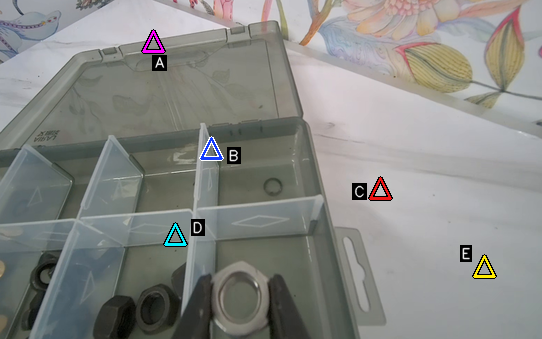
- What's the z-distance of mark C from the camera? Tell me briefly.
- That's 7.9 inches.
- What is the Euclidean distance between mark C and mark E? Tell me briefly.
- I get 2.7 inches.
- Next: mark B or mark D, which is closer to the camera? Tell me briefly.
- Closer: mark D
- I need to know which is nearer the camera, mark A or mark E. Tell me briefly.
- Going with mark E.
